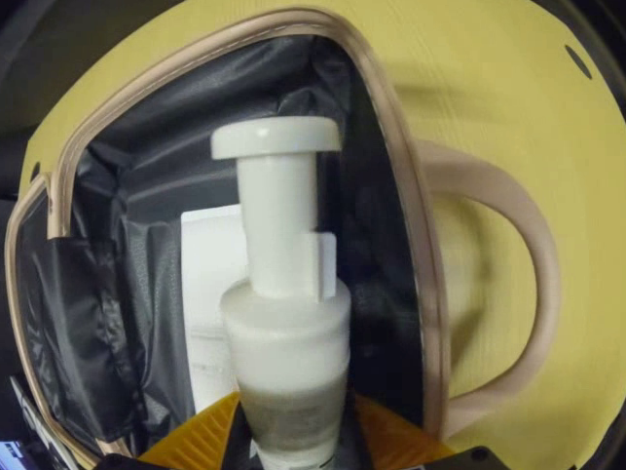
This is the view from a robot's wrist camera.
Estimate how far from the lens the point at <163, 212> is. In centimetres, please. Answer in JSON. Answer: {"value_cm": 21.6}
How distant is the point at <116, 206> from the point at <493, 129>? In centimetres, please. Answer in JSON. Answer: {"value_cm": 29.3}
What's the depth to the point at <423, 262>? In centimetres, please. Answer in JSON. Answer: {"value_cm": 12.6}
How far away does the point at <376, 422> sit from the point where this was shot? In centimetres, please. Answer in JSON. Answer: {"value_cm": 9.7}
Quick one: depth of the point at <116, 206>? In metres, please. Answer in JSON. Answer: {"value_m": 0.229}
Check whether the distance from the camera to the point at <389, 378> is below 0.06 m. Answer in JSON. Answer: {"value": false}
